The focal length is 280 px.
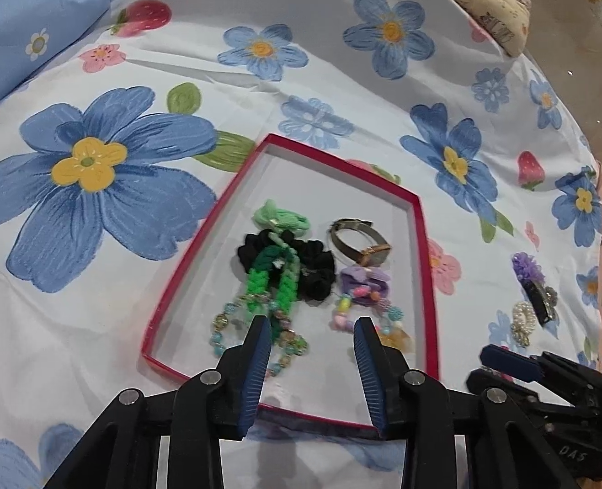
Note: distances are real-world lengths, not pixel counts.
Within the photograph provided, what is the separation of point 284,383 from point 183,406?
0.128 metres

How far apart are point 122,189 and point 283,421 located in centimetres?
23.1

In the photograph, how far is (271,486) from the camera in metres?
0.108

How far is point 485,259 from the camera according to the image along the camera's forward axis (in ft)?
1.205

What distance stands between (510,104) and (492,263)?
41.1 cm

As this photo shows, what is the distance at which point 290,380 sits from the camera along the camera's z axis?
7.19 inches

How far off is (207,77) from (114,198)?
0.799 feet

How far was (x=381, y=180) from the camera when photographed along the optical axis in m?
0.345

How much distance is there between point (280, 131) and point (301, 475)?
1.249ft

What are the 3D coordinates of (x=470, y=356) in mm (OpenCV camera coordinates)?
(184, 121, 249)

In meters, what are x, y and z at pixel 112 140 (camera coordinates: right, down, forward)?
(-0.204, -0.114, 0.240)

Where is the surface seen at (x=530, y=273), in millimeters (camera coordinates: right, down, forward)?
(418, 49, 389)

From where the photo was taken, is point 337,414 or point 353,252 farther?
point 353,252

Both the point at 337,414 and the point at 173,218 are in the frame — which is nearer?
the point at 337,414

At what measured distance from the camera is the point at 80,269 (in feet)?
0.530

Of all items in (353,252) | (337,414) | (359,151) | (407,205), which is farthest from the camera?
(359,151)

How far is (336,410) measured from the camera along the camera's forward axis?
0.581ft

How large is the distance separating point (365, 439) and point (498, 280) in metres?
0.346

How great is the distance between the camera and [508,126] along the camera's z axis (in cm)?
49.4

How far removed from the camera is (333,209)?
12.32 inches

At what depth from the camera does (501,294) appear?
33.9cm

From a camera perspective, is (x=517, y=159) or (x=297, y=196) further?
(x=517, y=159)

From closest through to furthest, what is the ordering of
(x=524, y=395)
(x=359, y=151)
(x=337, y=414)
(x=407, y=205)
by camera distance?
(x=524, y=395) < (x=337, y=414) < (x=407, y=205) < (x=359, y=151)
